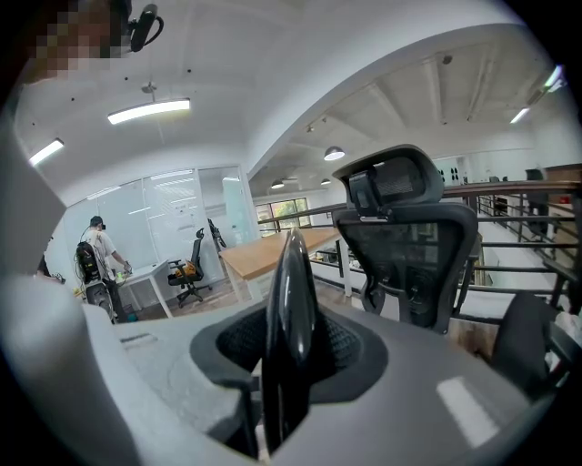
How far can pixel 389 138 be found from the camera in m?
3.98

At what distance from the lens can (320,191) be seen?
22.315ft

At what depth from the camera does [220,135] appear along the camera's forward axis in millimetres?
2585

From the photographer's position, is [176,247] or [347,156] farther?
[347,156]

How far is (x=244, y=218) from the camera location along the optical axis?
3.20m

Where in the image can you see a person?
(95, 250)

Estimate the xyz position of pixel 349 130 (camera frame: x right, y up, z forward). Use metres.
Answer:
(1.914, 3.453, 3.827)

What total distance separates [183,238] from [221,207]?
4.605ft

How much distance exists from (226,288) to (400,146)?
266.4 centimetres

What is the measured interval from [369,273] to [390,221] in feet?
1.38

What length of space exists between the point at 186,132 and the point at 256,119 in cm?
162.0

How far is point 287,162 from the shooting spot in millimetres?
5379

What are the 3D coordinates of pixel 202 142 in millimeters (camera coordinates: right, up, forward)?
(-2018, 1989, 2378)

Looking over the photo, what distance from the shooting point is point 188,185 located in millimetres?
2291

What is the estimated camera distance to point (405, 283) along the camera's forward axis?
18.33 inches

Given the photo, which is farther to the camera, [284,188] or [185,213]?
[284,188]

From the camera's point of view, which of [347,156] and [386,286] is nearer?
[386,286]

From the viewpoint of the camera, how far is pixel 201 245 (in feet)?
7.96
